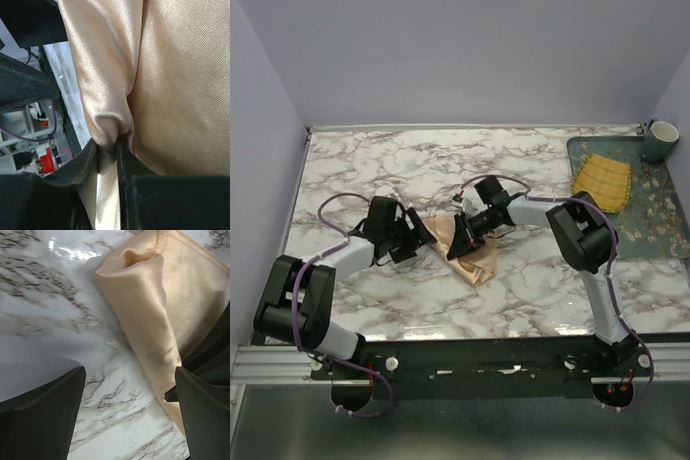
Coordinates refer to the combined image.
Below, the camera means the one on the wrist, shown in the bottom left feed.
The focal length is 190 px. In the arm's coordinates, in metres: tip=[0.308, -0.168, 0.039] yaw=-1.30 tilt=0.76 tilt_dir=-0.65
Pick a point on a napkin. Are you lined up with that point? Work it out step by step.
Napkin: at (174, 297)
Going straight down, the gripper lands at: (113, 358)
Offset right in the picture ≈ 0.070 m
Offset up in the picture ≈ 0.046 m
Picture right, in the arm's axes = (cos(yaw), sin(yaw)) = (cos(-1.30), sin(-1.30)) = (0.267, -0.964)
Picture up, in the arm's axes = (-sin(yaw), cos(yaw)) = (0.964, 0.267)
Move = offset right · picture right + offset up · picture up = 0.070 · (0.267, -0.964) + 0.046 · (0.964, 0.267) = (0.063, -0.055) m
New position = tip + move = (0.308, -0.168) + (0.063, -0.055) = (0.371, -0.223) m
Distance to move = √(0.063² + (-0.055)²) = 0.084 m
Lined up (within 0.02 m)? 0.084 ≥ 0.02, so no
